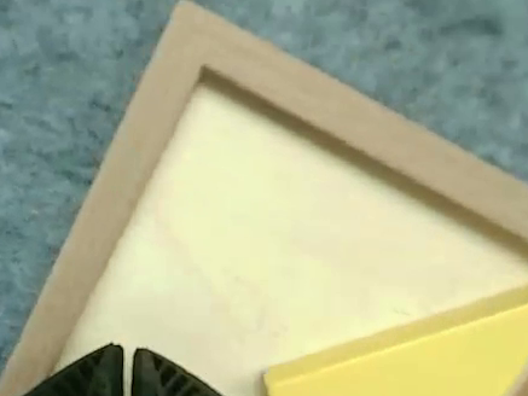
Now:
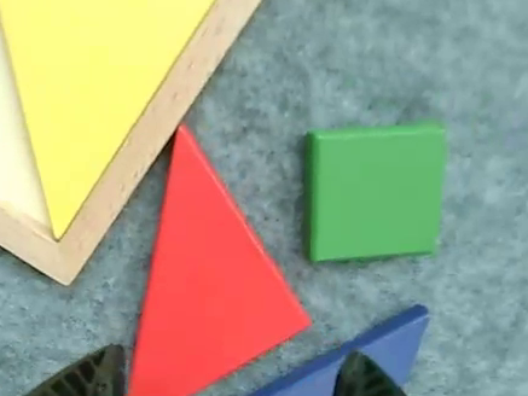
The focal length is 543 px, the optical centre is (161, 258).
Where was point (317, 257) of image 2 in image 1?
out of view
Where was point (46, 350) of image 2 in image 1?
out of view
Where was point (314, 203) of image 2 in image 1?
out of view
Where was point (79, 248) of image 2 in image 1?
out of view
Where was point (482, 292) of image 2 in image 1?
out of view
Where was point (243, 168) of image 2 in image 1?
out of view
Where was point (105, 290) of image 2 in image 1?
out of view
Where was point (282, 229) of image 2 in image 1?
out of view
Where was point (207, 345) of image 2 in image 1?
out of view
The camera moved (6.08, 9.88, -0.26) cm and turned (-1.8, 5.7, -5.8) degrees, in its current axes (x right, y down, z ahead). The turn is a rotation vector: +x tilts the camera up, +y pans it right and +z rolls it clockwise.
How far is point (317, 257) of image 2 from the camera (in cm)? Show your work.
In image 1: out of view, so can't triangulate
Depth by eye ≈ 14.9 cm
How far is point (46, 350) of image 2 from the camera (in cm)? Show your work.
In image 1: out of view, so can't triangulate
Depth by eye ≈ 16.9 cm
